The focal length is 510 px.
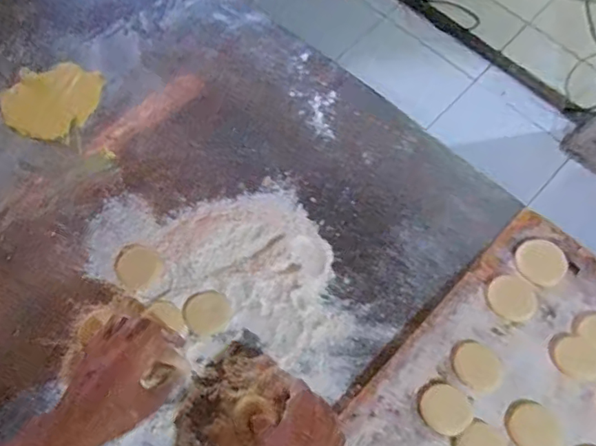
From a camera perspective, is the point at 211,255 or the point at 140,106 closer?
the point at 211,255

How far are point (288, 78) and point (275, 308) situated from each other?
0.32m

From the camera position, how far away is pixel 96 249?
21.70 inches

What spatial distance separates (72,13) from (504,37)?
5.661ft

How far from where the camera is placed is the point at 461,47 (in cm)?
203.6

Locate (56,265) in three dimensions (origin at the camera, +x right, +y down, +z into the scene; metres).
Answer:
(-0.280, 0.048, 0.539)

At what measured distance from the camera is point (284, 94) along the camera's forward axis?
0.69 m

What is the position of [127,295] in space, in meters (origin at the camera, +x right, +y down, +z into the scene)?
(-0.191, 0.081, 0.530)

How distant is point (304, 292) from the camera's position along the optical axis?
0.57m

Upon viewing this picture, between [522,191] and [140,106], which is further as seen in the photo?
[522,191]

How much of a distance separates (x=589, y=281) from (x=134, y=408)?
1.716 ft

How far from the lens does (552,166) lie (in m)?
1.86

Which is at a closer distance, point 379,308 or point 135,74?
point 379,308

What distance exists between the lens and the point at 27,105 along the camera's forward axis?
60.5cm

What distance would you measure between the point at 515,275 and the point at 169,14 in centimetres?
54.8

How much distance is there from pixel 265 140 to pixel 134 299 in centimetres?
26.5

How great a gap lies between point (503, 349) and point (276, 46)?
46.8 cm

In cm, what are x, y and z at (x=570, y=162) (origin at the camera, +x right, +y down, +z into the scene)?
(83.9, -17.6, 185.1)

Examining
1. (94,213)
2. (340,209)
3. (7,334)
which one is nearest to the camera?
(7,334)

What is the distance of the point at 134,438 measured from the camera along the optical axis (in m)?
0.48

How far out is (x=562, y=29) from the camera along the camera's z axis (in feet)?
6.76

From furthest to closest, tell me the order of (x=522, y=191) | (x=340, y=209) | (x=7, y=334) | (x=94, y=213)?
(x=522, y=191) → (x=340, y=209) → (x=94, y=213) → (x=7, y=334)

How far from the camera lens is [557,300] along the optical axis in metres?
0.62
